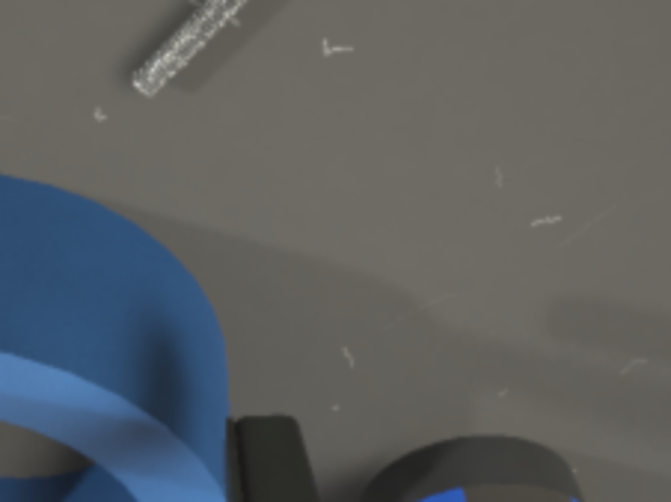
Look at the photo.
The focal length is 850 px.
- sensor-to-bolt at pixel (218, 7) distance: 13.7 cm
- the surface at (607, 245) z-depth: 18.4 cm
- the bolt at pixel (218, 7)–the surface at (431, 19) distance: 3.6 cm
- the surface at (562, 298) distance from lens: 19.1 cm
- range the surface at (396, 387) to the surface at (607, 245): 5.3 cm
